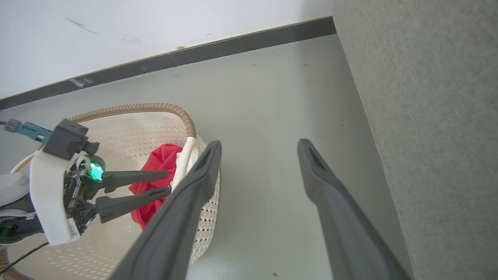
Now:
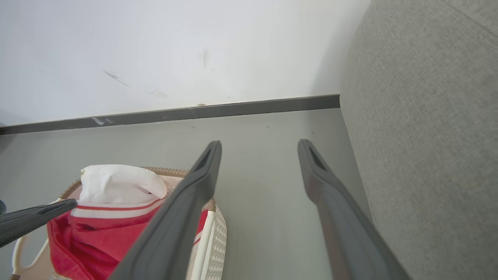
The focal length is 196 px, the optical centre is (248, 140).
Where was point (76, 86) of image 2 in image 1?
[43, 42]
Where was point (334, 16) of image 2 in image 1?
out of view
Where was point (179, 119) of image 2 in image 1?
[160, 69]
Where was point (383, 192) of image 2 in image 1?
[380, 90]
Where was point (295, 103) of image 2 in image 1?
[284, 33]
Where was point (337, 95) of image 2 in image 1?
[331, 18]
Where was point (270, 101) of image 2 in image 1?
[256, 33]
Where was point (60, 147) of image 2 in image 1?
[45, 115]
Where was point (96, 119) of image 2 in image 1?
[74, 80]
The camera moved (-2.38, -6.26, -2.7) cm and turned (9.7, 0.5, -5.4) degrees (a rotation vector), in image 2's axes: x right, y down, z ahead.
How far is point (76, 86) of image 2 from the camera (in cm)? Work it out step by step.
In image 1: (43, 42)
Lens distortion: too large to triangulate
Depth ≈ 51.0 cm
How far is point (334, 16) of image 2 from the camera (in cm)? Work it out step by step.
In image 1: out of view, so can't triangulate
Depth ≈ 32.5 cm
